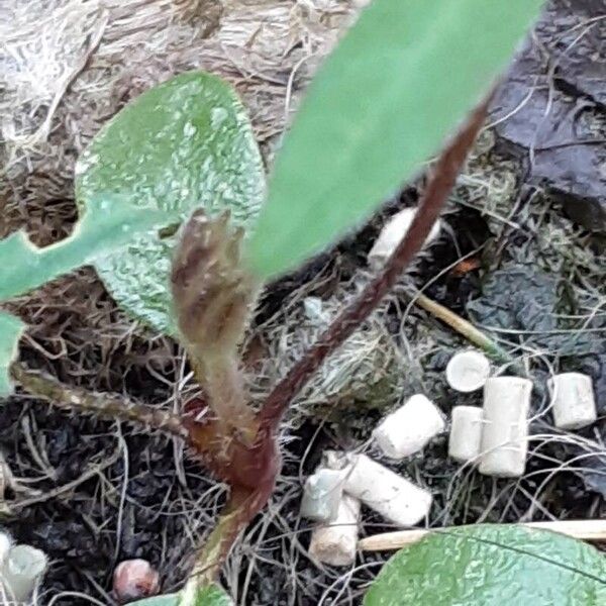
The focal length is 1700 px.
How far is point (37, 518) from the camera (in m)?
0.118
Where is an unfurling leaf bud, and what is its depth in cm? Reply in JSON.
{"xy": [211, 286], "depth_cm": 9.6}
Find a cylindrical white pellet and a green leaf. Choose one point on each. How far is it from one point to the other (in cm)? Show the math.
Cylindrical white pellet: at (505, 426), depth ≈ 11.4 cm
Green leaf: at (171, 177), depth ≈ 11.0 cm
Gap in the image plane ≈ 2.8 cm
Depth gap = 11.4 - 11.0 = 0.4 cm
Straight-line distance = √(gap in the image plane² + depth gap²) = √(2.8² + 0.4²) = 2.8 cm
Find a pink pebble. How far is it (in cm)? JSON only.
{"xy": [134, 581], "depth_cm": 11.5}
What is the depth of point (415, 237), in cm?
9.0
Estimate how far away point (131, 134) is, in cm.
11.1
